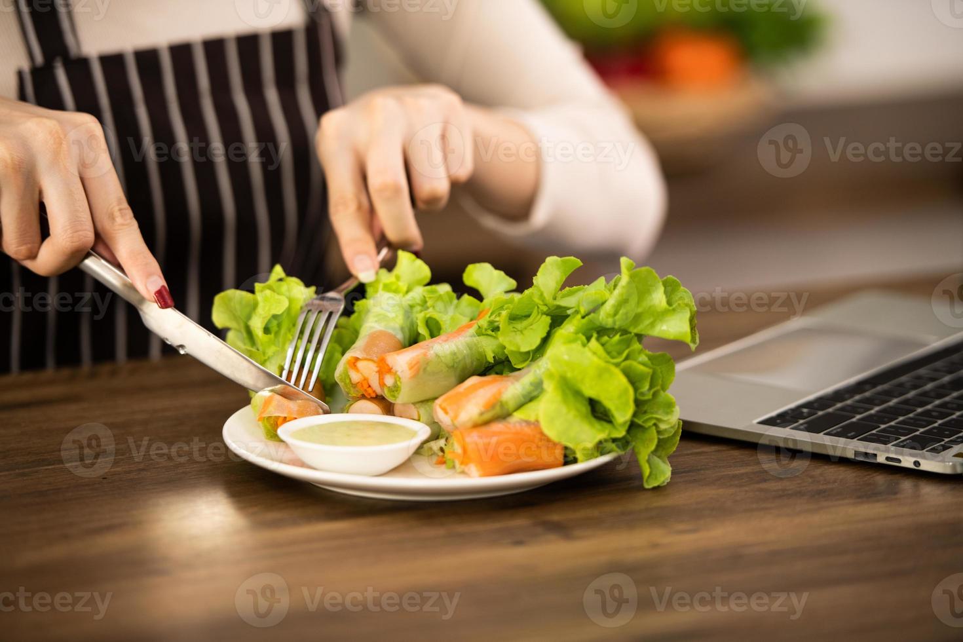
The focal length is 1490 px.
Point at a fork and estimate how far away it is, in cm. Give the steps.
Pixel: (314, 328)
Edge pixels: (287, 380), (385, 245)
Size in pixels = √((385 - 287)² + (380 - 245)²) = 167 px
Actual size ≈ 10.7 cm
Distance = focal length · actual size / size in pixels = 1490 · 10.7 / 167 = 95.5 cm
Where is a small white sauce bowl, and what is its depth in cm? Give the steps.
Pixel: (352, 453)
Edge pixels: (278, 434), (418, 446)
Size in pixels = √((418 - 278)² + (446 - 434)²) = 141 px
Actual size ≈ 7.7 cm
Distance = focal length · actual size / size in pixels = 1490 · 7.7 / 141 = 81.4 cm
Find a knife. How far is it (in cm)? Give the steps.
Pixel: (192, 336)
Edge pixels: (81, 263), (327, 413)
Size in pixels = √((327 - 81)² + (413 - 263)²) = 288 px
Actual size ≈ 17.3 cm
Distance = focal length · actual size / size in pixels = 1490 · 17.3 / 288 = 89.5 cm
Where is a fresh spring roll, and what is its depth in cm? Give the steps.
Pixel: (436, 365)
Edge pixels: (380, 386), (498, 340)
Size in pixels = √((498 - 380)² + (386 - 340)²) = 127 px
Actual size ≈ 7.3 cm
Distance = focal length · actual size / size in pixels = 1490 · 7.3 / 127 = 85.6 cm
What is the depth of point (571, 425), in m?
0.798
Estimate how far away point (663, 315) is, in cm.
82.2
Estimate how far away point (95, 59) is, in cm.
126.4
